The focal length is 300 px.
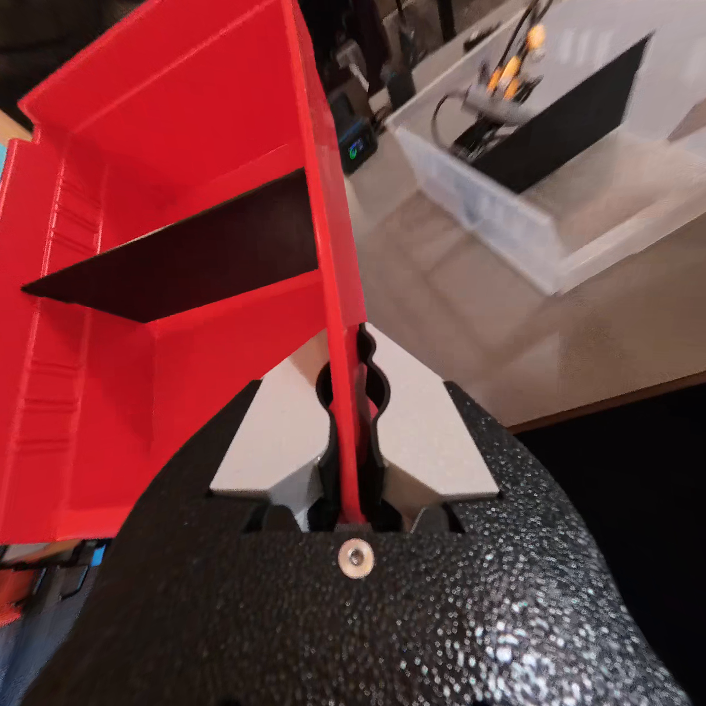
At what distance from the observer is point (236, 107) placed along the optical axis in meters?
0.22

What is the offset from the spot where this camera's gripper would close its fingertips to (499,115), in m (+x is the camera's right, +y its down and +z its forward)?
(0.159, -0.242, 0.168)

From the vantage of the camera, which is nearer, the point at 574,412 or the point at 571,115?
the point at 574,412

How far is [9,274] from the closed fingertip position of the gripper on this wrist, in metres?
0.21

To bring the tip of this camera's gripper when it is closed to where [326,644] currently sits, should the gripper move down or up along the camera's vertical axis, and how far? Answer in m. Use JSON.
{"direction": "down", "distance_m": 0.056}

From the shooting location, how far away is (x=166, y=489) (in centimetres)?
6.4

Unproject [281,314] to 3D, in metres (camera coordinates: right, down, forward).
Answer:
(-0.052, -0.028, 0.216)

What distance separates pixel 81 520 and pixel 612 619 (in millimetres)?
240

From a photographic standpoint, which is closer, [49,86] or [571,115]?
[49,86]

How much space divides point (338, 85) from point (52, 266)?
212.5 centimetres

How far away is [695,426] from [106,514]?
0.38m

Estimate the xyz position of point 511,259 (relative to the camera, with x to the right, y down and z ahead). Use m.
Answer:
(0.170, -0.100, 0.317)

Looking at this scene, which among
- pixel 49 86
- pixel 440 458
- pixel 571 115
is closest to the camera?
pixel 440 458

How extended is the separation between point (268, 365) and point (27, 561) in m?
0.50

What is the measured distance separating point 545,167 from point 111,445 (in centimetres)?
49.4

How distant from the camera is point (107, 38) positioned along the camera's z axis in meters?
0.19

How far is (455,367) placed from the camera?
0.969 feet

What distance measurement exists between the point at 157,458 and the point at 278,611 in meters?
0.23

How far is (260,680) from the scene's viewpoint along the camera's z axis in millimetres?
38

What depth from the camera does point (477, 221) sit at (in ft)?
1.07

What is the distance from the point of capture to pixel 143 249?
0.17m

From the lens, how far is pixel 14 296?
181 mm

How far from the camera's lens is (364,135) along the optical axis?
52.1cm

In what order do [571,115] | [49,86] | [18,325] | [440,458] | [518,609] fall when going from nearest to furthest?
[518,609], [440,458], [18,325], [49,86], [571,115]

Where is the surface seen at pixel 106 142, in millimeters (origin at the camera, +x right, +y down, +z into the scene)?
(-197, -168, 236)

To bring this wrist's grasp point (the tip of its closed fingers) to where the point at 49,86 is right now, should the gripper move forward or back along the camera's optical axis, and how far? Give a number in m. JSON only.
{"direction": "forward", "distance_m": 0.050}

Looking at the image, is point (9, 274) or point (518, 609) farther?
point (9, 274)
